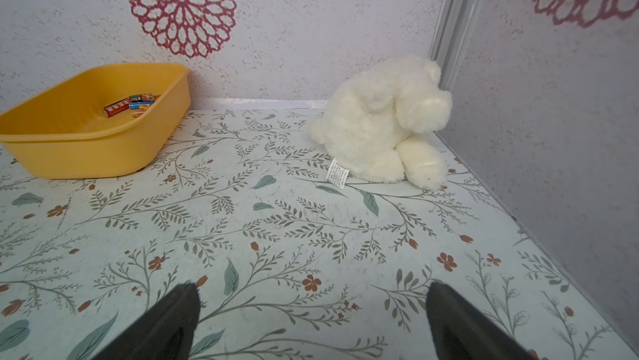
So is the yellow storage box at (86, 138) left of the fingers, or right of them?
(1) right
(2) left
(2)

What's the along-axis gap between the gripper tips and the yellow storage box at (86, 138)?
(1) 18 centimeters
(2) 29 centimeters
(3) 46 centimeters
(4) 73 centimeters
(1)

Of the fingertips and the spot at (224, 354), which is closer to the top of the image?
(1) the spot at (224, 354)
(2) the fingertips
(2)

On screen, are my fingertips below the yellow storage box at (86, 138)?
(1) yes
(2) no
(1)

